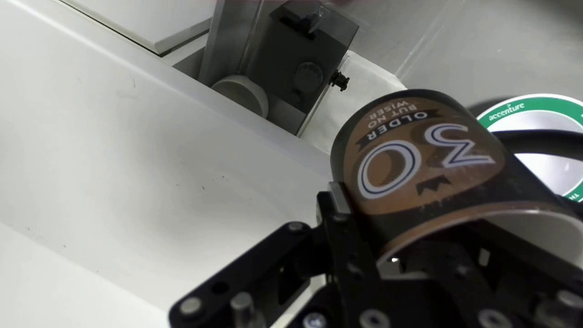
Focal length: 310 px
camera range to the spot at 192,233 (centimeters): 47
camera depth of the spot at 193,228 (centimeters): 46
the spot at 447,160 depth estimate (centimeters): 12
